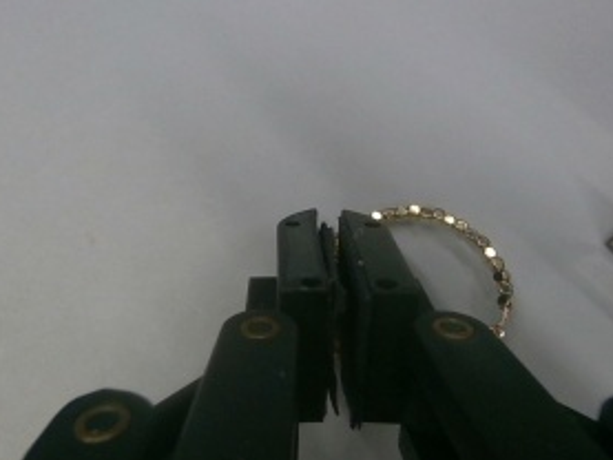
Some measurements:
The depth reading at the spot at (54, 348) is 10.5 centimetres.
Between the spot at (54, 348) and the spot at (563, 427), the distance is 9.9 centimetres.
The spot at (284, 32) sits 14.4 centimetres from the camera.
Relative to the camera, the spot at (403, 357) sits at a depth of 7.6 centimetres.
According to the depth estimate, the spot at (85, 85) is 13.4 centimetres from the camera.
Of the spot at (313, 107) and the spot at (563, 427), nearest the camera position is the spot at (563, 427).
